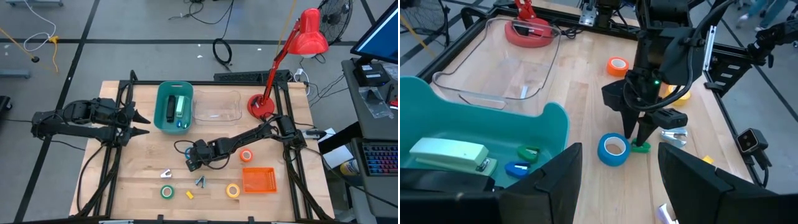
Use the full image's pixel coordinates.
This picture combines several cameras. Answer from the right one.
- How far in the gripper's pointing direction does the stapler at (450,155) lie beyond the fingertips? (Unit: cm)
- 15.6 centimeters.
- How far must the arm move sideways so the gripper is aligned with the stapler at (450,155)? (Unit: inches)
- Left by 9.1 inches.
